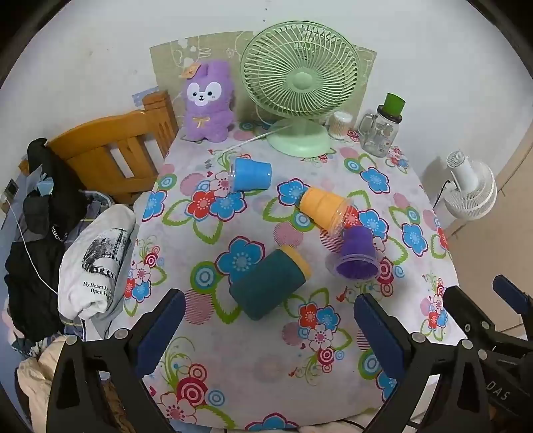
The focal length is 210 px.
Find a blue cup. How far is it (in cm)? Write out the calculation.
Position in the image: (252, 174)
Opposite edges: (234, 174), (271, 178)
Size in the image = sqrt((271 - 234)^2 + (178 - 174)^2) = 37 px
Real size ≈ 7.2 cm
Distance = focal length * real size / size in the image = 210 * 7.2 / 37 = 40.9 cm
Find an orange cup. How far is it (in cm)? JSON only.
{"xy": [328, 207], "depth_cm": 33.0}
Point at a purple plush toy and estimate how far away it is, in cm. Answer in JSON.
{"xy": [207, 100], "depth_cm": 40.4}
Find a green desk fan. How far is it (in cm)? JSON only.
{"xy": [300, 87], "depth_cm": 28.4}
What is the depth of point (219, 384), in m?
0.240
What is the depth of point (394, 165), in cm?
49.5
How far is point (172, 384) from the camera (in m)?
0.230
